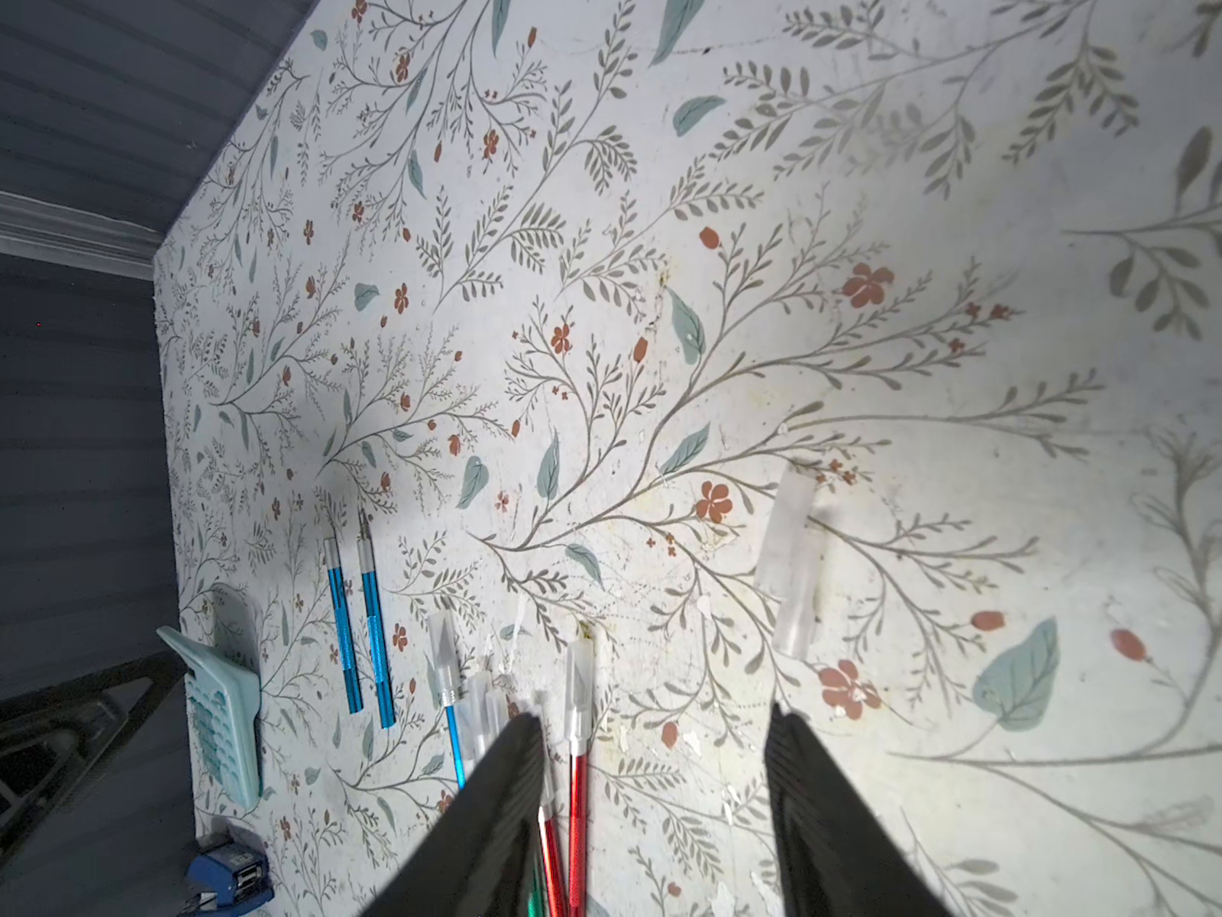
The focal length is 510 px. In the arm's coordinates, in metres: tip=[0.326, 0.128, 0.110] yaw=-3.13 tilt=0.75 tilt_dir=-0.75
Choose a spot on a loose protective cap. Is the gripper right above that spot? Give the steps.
Loose protective cap: pixel (787, 555)
Where the gripper would land: (824, 616)
Offset right in the picture ≈ -0.011 m
Offset up in the picture ≈ 0.019 m
Picture right, in the arm's axes = (cos(yaw), sin(yaw)) = (cos(-3.13), sin(-3.13)) = (-1.000, -0.012)
Picture up, in the arm's axes = (-sin(yaw), cos(yaw)) = (0.012, -1.000)
Move = offset right * picture right + offset up * picture up = -0.011 * (-1.000, -0.012) + 0.019 * (0.012, -1.000) = (0.011, -0.019) m
Goal = tip + move = (0.326, 0.128) + (0.011, -0.019) = (0.337, 0.109) m
Length of the move = sqrt(0.011^2 + (-0.019)^2) = 0.022 m
Lined up (within 0.02 m)? 0.022 >= 0.02, so no
